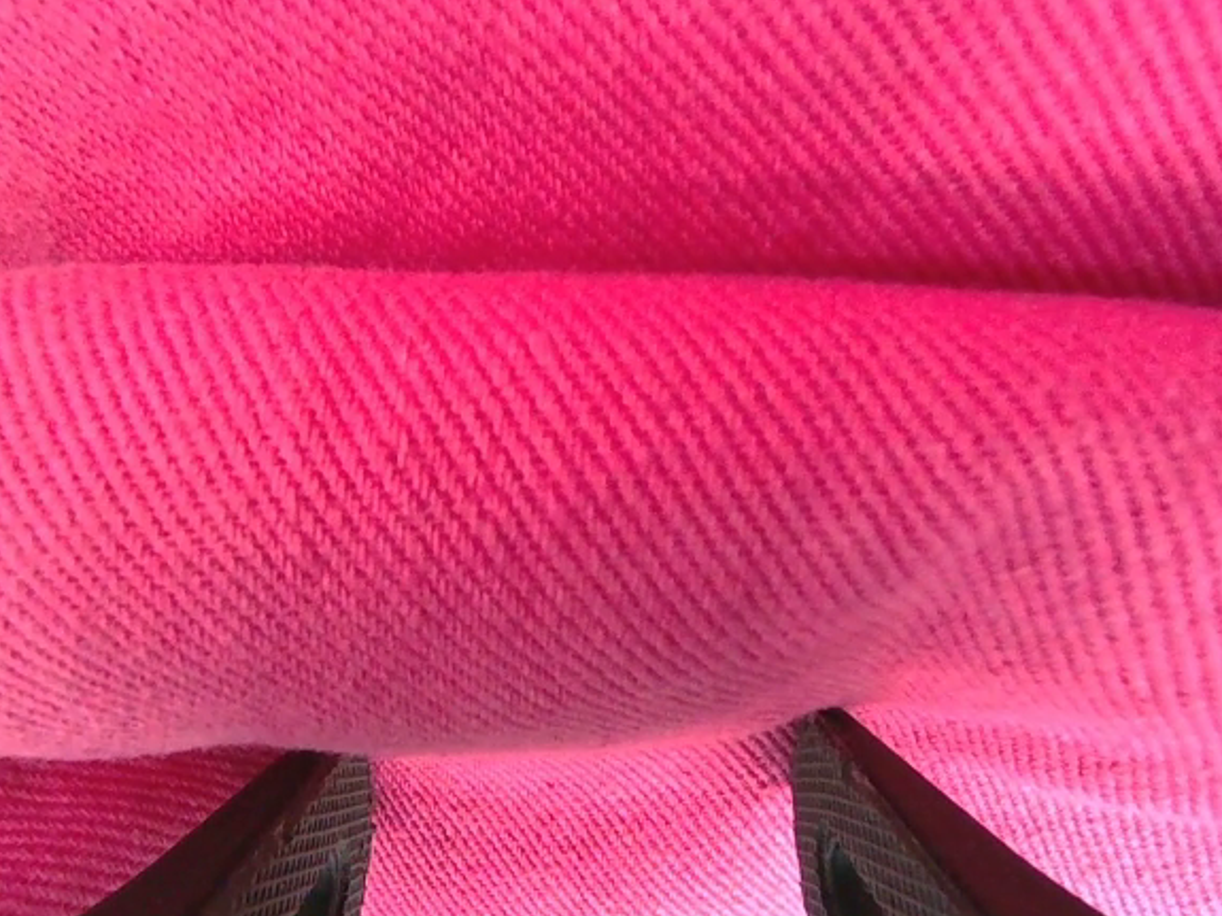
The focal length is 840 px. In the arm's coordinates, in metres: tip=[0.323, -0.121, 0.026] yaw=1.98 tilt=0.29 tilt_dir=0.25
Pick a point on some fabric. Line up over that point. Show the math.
Fabric: at (764, 358)
Where the gripper would land: (582, 749)
Error right in the picture: about 0.014 m
Error up in the picture: about 0.052 m
Picture right, in the arm's axes = (cos(yaw), sin(yaw)) = (cos(1.98), sin(1.98)) = (-0.398, 0.917)
Picture up, in the arm's axes = (-sin(yaw), cos(yaw)) = (-0.917, -0.398)
Move = error right * picture right + error up * picture up = 0.014 * (-0.398, 0.917) + 0.052 * (-0.917, -0.398) = (-0.053, -0.008) m
New position = tip + move = (0.323, -0.121) + (-0.053, -0.008) = (0.270, -0.129) m
Length of the move = sqrt((-0.053)^2 + (-0.008)^2) = 0.054 m
Lined up already (within 0.02 m)? 0.054 >= 0.02, so no
